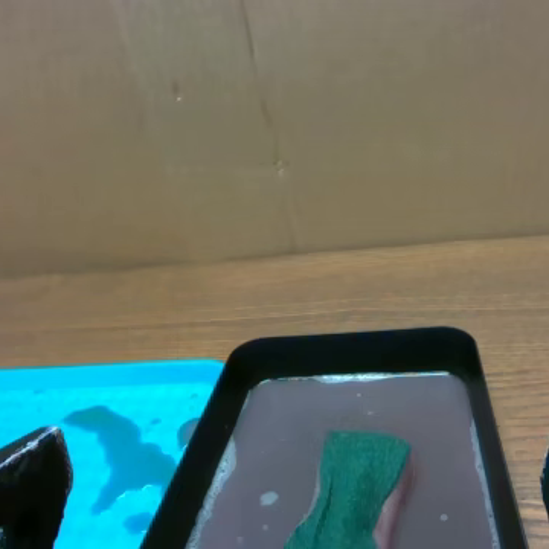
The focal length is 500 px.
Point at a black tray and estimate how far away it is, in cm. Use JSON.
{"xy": [427, 349], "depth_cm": 38.0}
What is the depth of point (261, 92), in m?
0.565
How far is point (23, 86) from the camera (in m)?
0.618
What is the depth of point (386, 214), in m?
0.612
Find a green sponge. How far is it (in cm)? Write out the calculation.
Position in the image: (363, 456)
Edge pixels: (320, 485), (382, 509)
Apparent size = sqrt((382 - 320)**2 + (509 - 485)**2) = 66 px
Real size ~ 3.8 cm
Depth = focal length * real size / apparent size = 500 * 3.8 / 66 = 28.8 cm
